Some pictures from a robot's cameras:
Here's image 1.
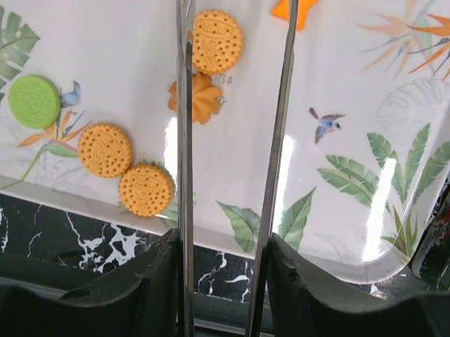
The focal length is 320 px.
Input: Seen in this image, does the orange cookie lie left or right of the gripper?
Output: Left.
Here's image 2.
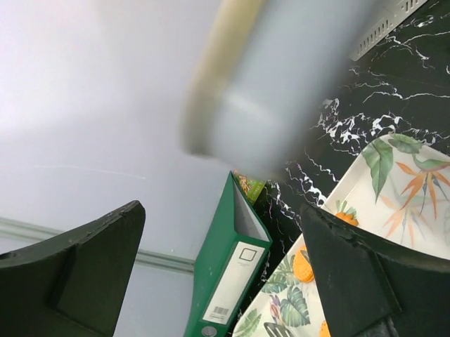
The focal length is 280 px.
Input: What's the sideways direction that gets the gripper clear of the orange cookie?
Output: Left.
